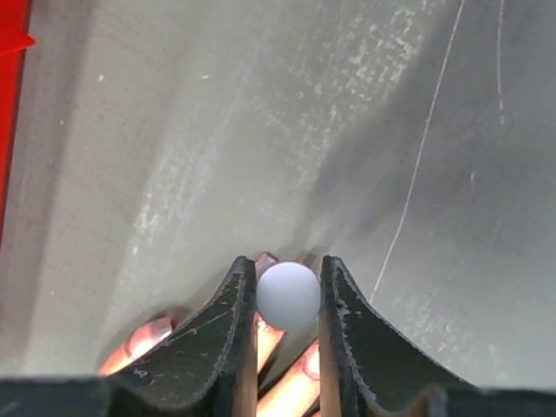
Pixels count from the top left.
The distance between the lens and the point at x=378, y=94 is 14.8 cm.
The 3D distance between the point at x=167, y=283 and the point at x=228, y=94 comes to 8.5 cm.
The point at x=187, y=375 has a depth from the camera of 7.7 cm.
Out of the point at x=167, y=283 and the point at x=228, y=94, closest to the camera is the point at x=228, y=94.
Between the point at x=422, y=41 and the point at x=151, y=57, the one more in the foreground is the point at x=422, y=41.
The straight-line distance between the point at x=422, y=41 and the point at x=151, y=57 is 8.2 cm.
